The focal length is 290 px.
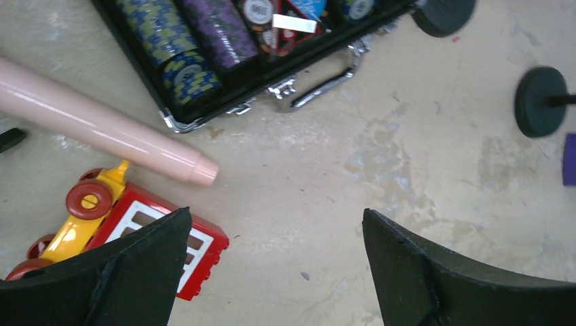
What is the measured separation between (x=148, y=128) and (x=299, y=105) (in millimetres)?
144

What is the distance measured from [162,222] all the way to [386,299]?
0.093 m

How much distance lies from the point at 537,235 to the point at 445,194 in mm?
232

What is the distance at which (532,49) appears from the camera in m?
0.441

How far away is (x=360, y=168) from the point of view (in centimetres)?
34.5

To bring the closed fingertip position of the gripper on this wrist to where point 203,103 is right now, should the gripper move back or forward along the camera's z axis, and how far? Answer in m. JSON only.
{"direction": "forward", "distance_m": 0.096}

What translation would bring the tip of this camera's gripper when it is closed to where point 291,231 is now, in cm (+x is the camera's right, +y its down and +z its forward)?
(0.6, 4.7, 17.1)

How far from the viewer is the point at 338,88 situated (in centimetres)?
32.6

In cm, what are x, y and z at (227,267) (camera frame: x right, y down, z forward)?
(-6.6, 10.4, 29.7)

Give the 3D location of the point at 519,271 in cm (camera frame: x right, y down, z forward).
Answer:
(37.3, 17.4, 47.5)

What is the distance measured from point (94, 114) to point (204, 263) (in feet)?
0.488

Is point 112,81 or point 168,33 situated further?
point 112,81

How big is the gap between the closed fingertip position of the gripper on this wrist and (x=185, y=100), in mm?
136

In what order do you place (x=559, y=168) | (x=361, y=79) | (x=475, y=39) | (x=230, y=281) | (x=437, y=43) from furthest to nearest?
(x=559, y=168), (x=475, y=39), (x=437, y=43), (x=361, y=79), (x=230, y=281)

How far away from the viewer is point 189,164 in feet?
0.813

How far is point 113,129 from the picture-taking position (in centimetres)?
22.4

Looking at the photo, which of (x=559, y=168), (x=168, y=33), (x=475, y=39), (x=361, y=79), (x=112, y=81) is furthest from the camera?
(x=559, y=168)

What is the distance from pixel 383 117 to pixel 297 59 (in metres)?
0.143

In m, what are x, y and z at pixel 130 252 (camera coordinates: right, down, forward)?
(-0.051, 0.027, 0.090)

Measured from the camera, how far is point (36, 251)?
226 mm

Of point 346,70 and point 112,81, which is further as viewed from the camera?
point 346,70

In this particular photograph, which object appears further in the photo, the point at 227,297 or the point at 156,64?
the point at 227,297

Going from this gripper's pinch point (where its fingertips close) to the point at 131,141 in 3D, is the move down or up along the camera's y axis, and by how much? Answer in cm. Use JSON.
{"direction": "up", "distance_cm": 4.3}

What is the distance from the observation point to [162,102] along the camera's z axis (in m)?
0.231

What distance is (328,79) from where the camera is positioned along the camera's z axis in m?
0.318

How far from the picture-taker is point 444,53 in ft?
1.243

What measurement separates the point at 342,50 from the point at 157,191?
0.241 metres
